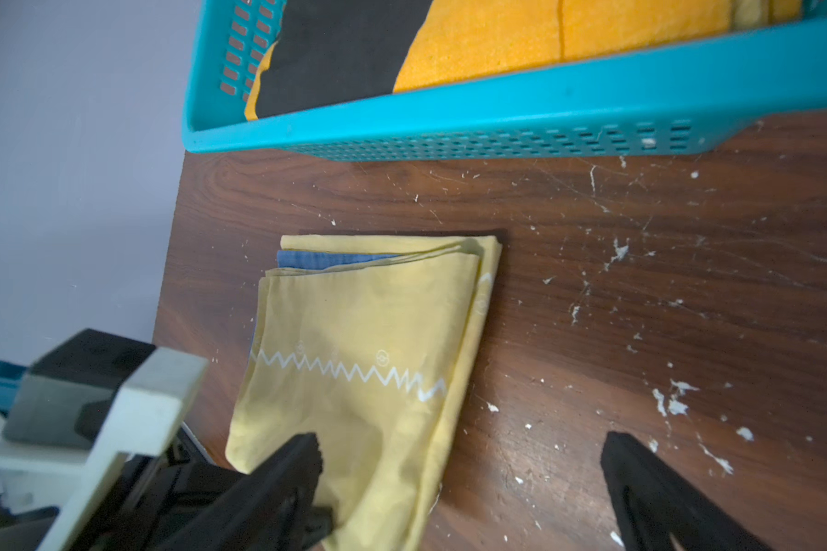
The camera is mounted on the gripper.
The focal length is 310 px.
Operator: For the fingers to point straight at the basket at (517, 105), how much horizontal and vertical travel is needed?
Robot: right by 2.1 cm and up by 8.9 cm
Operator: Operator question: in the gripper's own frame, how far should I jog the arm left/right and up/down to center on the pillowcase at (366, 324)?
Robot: left by 5.6 cm and down by 4.7 cm
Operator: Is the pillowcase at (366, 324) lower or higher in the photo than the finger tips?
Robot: higher
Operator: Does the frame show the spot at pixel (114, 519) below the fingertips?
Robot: yes
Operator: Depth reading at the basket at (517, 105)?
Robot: 8.5 cm
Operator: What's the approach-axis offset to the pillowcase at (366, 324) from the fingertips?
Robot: 13.1 cm
